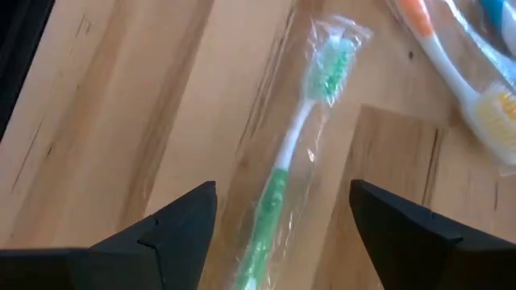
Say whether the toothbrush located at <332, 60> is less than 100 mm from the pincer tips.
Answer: yep
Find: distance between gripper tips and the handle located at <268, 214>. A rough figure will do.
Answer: 17 mm
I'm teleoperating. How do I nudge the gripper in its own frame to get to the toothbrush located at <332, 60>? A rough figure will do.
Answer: right: 23 mm, up: 50 mm, forward: 37 mm
